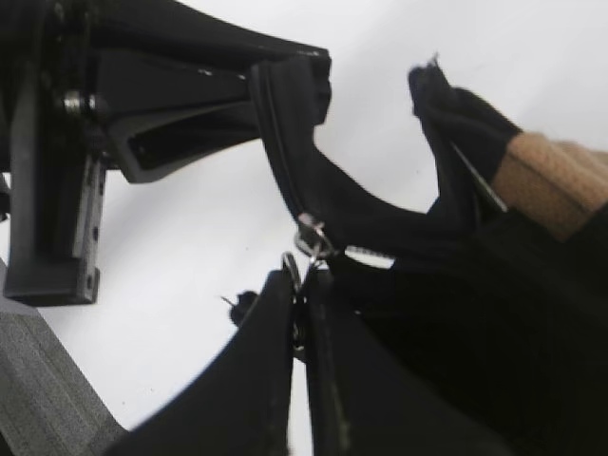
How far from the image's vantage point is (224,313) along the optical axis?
322 mm

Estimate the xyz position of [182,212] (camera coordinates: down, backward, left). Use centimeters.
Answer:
(0.1, -35.8, 9.5)

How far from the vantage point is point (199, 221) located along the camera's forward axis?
0.350 meters

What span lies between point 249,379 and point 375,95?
0.276 m

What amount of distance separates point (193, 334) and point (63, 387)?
115.1 cm

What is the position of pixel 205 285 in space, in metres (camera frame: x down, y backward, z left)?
(0.053, -0.333, 0.072)

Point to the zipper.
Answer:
(312, 240)

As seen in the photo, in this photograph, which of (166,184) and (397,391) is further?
(166,184)

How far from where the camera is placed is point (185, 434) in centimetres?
5.7

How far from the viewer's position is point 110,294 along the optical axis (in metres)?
0.364

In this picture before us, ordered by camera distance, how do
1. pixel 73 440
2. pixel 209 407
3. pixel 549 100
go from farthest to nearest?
1. pixel 73 440
2. pixel 549 100
3. pixel 209 407

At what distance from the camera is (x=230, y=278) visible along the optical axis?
0.327 metres

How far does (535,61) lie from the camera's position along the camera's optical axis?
286mm

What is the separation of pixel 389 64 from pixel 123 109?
0.227 meters

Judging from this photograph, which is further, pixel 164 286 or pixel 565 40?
pixel 164 286

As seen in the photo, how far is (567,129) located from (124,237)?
319 mm

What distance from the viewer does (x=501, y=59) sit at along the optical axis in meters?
0.294

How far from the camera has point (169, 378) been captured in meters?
0.324
